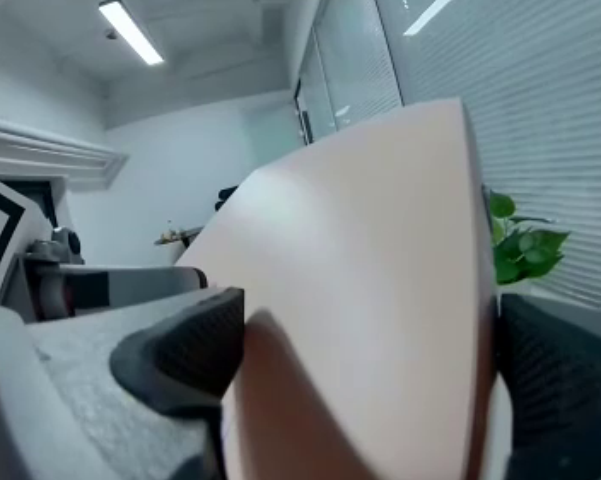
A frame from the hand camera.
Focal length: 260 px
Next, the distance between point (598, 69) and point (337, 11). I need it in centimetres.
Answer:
~161.3cm
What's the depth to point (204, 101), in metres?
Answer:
~3.758m
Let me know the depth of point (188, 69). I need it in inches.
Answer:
~143.0in
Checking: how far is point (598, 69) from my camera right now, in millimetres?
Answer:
~195mm
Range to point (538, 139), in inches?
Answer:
~15.6in
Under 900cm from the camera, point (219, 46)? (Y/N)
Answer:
Y
